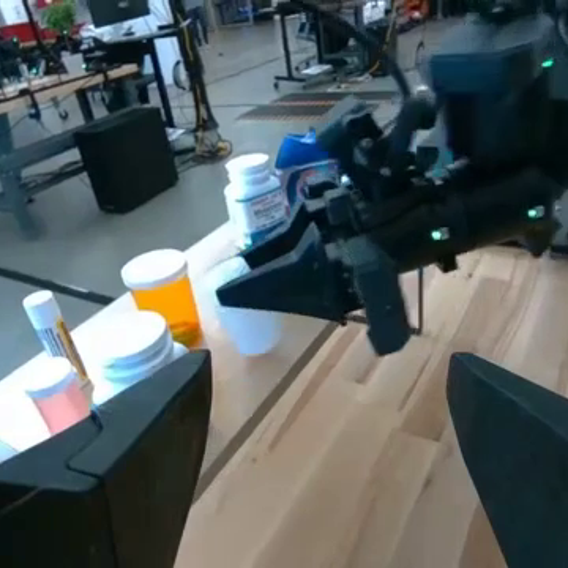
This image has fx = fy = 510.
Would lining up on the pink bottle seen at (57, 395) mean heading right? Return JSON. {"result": false}
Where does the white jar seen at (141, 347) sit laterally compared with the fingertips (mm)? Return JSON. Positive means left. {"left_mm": 82}
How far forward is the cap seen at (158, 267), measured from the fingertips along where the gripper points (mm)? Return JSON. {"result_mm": 235}
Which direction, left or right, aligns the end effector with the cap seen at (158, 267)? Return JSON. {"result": "left"}
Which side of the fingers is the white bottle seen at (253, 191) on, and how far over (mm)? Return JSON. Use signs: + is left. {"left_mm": 48}
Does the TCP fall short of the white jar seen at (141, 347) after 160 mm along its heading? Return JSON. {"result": false}
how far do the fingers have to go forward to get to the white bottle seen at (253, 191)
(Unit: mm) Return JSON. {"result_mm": 373}
